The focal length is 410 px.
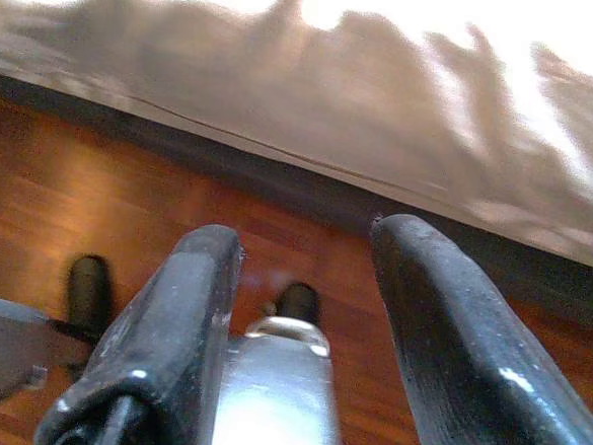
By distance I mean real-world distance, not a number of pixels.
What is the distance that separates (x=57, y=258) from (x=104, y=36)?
1.670 ft

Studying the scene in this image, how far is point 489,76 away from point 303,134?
145 mm

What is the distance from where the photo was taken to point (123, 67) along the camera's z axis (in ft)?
1.069

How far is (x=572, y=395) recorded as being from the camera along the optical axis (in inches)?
2.28

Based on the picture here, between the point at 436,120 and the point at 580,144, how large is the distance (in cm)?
9.6

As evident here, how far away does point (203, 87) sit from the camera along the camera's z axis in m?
0.324

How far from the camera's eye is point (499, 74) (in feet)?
0.862

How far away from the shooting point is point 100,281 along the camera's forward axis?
0.672 meters

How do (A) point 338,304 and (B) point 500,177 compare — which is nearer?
(B) point 500,177

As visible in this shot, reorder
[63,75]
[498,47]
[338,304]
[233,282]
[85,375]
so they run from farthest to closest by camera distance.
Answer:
[338,304], [63,75], [498,47], [233,282], [85,375]

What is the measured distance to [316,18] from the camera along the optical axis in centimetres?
25.9

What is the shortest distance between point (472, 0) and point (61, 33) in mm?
295

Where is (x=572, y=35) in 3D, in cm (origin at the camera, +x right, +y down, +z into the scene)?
(17.1, -11.6, 25.4)

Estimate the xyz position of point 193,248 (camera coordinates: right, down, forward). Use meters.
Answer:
(-0.019, 0.005, 0.075)

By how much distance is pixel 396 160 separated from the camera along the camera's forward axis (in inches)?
13.35

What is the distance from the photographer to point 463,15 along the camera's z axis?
0.252 meters

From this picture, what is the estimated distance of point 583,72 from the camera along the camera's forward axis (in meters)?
0.259

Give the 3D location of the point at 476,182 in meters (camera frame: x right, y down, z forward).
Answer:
(0.145, -0.032, 0.330)

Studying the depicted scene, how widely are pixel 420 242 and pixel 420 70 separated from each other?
22.2 cm

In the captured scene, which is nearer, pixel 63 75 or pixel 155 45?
pixel 155 45

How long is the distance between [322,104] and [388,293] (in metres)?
0.238

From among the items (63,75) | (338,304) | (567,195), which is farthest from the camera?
(338,304)

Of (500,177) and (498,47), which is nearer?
(498,47)
